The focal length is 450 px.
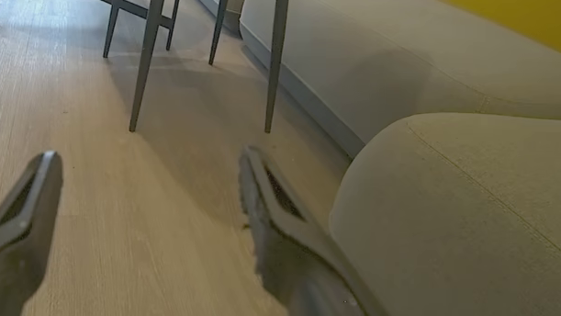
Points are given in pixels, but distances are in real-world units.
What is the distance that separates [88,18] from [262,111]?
953mm

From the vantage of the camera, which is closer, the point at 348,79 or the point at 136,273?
the point at 136,273

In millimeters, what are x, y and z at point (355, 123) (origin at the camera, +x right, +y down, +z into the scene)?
(183, -91, 1222)

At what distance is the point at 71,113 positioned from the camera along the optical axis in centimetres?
111.8

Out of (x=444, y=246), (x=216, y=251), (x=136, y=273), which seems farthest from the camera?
(x=216, y=251)

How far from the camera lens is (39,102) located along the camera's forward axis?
112.3 cm

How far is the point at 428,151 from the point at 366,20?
69.9cm

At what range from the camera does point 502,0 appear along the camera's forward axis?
1.716 metres

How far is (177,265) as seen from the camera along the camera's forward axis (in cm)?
80.5

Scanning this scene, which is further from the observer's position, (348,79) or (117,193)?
(348,79)

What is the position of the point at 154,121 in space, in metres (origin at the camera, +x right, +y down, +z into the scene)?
(-0.342, -0.097, 1.204)

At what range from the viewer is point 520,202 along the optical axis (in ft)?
1.917

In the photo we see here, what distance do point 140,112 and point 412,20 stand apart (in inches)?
30.57

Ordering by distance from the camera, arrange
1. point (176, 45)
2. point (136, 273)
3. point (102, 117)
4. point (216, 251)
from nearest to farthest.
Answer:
1. point (136, 273)
2. point (216, 251)
3. point (102, 117)
4. point (176, 45)

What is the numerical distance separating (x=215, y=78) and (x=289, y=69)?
0.253 metres

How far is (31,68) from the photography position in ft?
4.189

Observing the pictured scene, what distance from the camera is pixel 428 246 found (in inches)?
25.19

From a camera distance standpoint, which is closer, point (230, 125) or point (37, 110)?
point (37, 110)

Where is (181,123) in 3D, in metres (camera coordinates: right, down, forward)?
(-0.273, -0.094, 1.234)

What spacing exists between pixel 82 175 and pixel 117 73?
579 mm

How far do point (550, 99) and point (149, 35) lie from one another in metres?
0.853

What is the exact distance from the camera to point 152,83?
1.402 m

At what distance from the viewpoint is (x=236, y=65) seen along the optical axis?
5.611 feet
